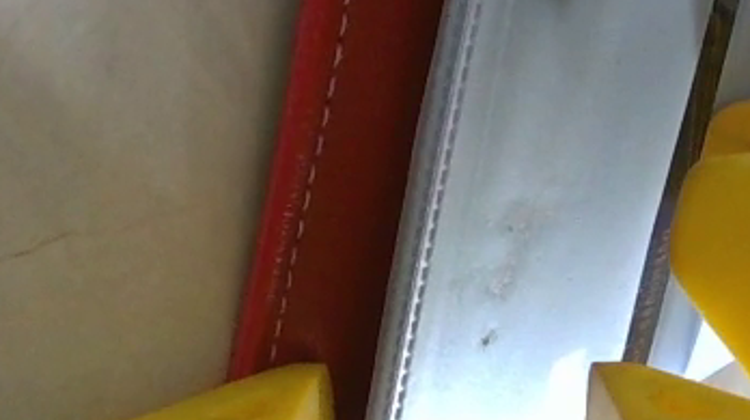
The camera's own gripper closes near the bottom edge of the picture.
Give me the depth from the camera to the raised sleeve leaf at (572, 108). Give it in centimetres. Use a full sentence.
The raised sleeve leaf at (572, 108) lies at roughly 9.7 cm from the camera.

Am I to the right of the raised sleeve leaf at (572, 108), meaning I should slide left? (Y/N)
N

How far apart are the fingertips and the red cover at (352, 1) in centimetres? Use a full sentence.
The red cover at (352, 1) is located 4.7 cm from the end effector's fingertips.

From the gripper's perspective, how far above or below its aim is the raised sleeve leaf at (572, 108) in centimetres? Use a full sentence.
The vertical component of the raised sleeve leaf at (572, 108)'s offset from the gripper axis, in the wrist image, is 2.8 cm up.

